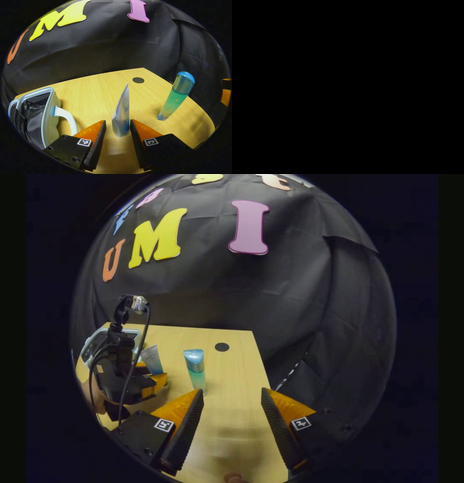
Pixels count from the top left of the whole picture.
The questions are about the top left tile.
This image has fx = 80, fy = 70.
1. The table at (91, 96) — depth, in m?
Around 0.235m.
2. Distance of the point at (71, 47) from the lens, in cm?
The camera is 26.0cm from the point at (71, 47).
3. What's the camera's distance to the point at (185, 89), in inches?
Depth: 3.3in.
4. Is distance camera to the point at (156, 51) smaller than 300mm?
no
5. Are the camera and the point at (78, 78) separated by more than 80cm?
no
